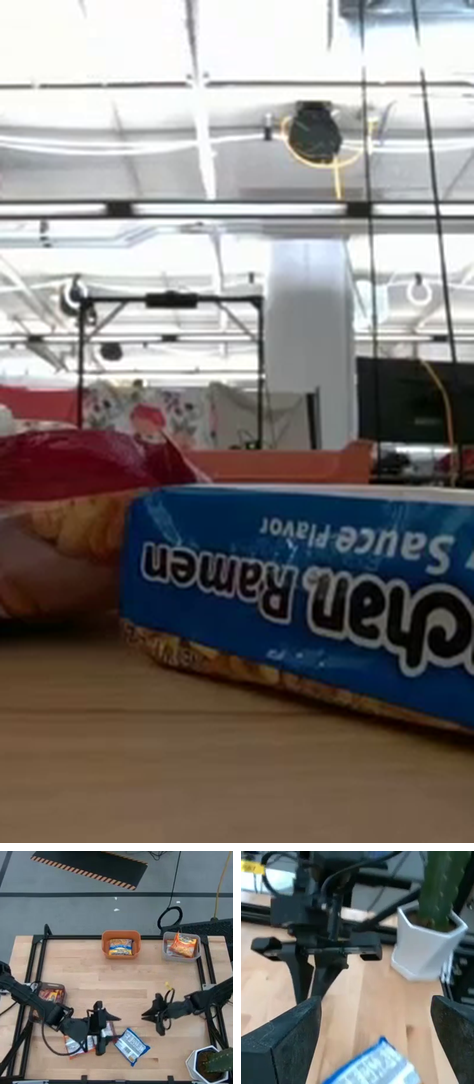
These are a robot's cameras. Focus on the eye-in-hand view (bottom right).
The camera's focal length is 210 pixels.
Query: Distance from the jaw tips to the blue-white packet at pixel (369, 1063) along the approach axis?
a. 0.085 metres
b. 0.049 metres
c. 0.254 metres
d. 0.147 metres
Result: d
